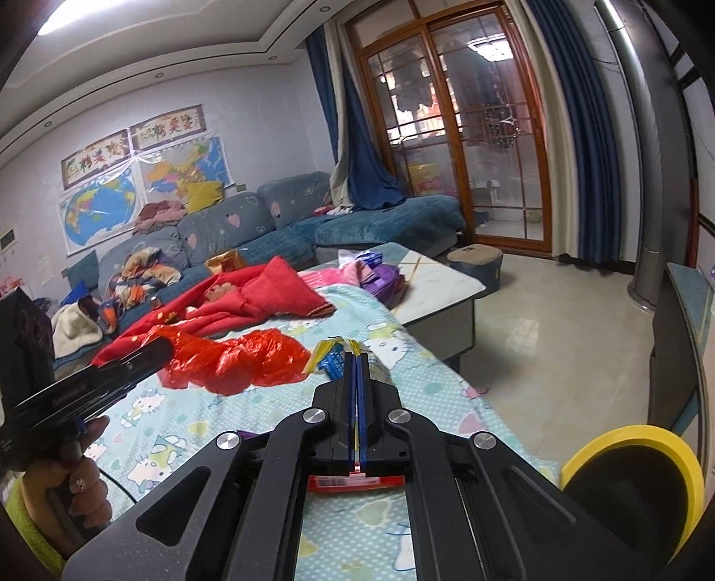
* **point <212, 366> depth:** 0.18 m
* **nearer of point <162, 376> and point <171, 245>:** Point <162, 376>
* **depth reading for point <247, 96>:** 2.51 m
